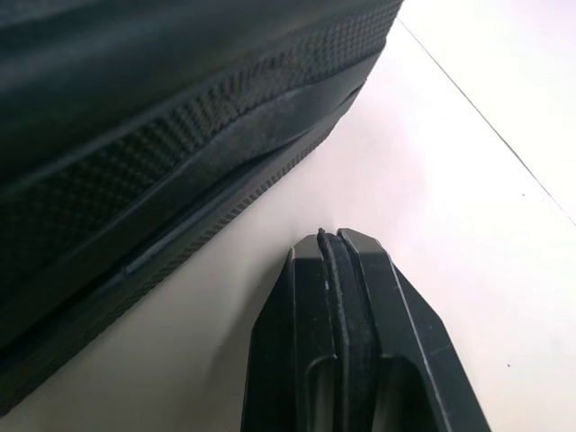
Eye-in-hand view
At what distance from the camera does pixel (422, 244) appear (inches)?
approximately 4.3 inches
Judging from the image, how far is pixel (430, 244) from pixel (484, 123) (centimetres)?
approximately 7.7 centimetres
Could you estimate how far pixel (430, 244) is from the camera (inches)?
approximately 4.4 inches
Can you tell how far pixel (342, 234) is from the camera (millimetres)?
approximately 83 millimetres
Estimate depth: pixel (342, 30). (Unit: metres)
approximately 0.063 metres
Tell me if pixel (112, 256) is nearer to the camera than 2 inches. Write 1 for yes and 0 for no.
0
